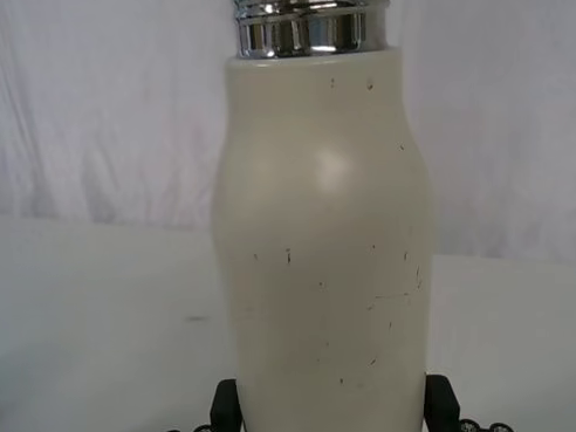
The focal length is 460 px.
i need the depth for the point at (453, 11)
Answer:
42.8 centimeters
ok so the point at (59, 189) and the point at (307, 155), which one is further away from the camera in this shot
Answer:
the point at (59, 189)
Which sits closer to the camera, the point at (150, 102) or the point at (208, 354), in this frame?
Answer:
the point at (208, 354)
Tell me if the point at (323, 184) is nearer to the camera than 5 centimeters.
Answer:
no
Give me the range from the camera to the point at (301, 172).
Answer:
11.0 centimeters
